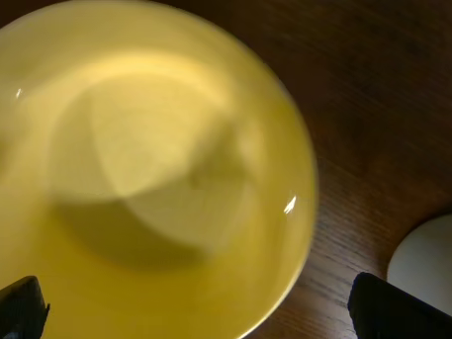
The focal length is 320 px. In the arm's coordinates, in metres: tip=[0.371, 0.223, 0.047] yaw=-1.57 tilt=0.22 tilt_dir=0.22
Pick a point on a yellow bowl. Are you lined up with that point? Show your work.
Yellow bowl: pixel (122, 174)
Going straight down, the gripper lands at: (205, 225)
Gap right in the image ≈ -0.037 m
Gap up in the image ≈ 0.022 m
Image right, in the arm's axes = (cos(yaw), sin(yaw)) = (cos(-1.57), sin(-1.57)) = (0.001, -1.000)
Image up, in the arm's axes = (-sin(yaw), cos(yaw)) = (1.000, 0.001)
Move = gap right × image right + gap up × image up = -0.037 × (0.001, -1.000) + 0.022 × (1.000, 0.001) = (0.022, 0.037) m
Target = tip + move = (0.371, 0.223) + (0.022, 0.037) = (0.393, 0.260) m
Length of the move = √(0.022² + 0.037²) = 0.043 m
Lined up (within 0.02 m)? 0.043 ≥ 0.02, so no
